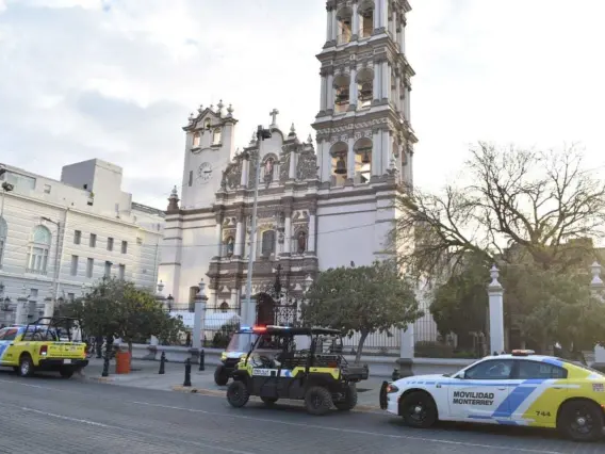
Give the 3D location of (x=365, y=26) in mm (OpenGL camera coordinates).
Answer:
(4730, 14981, -42105)

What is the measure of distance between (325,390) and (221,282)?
28827 mm

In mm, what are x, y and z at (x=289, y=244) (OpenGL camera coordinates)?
(-906, -1198, -38544)

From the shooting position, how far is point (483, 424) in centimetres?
1083

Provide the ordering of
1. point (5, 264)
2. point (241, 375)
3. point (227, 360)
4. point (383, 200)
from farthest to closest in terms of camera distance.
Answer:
point (5, 264) > point (383, 200) > point (227, 360) > point (241, 375)

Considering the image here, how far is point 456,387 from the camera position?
10258 mm

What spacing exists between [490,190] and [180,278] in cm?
2555

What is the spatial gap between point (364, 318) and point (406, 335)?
12.3 ft

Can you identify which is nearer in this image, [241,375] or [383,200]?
[241,375]

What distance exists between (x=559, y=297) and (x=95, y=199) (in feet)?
155

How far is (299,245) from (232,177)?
813 centimetres

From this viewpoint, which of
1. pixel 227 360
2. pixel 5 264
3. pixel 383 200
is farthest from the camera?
pixel 5 264

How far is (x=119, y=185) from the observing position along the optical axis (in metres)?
57.3

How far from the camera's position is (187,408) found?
12522 mm

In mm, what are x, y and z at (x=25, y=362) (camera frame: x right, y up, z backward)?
(-9037, -4424, -18510)

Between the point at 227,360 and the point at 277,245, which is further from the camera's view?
the point at 277,245

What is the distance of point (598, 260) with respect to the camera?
2319 centimetres

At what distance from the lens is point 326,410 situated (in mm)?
12104

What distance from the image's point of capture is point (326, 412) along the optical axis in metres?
12.2

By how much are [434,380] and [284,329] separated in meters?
3.99

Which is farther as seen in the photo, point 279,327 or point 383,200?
point 383,200

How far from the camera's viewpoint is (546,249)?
23697mm

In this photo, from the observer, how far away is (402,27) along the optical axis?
1722 inches
